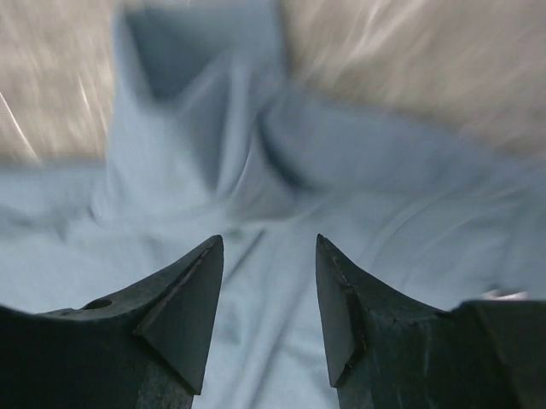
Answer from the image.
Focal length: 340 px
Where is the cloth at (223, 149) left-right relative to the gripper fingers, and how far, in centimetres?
3.0 centimetres left.
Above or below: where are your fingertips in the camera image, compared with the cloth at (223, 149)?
Below.
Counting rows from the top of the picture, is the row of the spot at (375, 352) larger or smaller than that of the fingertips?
Larger.
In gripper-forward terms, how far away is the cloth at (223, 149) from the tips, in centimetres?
About 7.5 centimetres.
